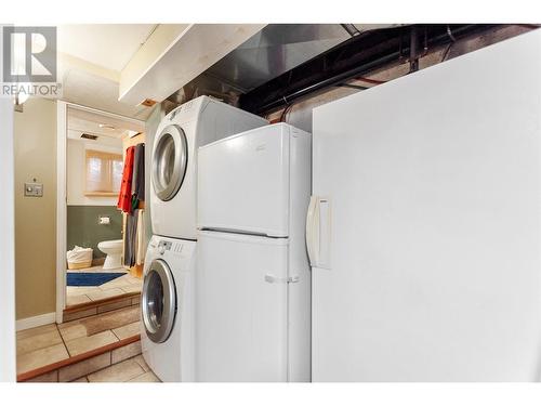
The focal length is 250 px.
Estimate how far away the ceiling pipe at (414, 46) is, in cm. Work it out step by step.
Endpoints: (413, 26), (413, 72)
Real size ≈ 22.5 cm
Size in the image = 72 - 26 = 46 px
Distance = focal length × real size / size in the image = 250 × 22.5 / 46 = 122.3 cm
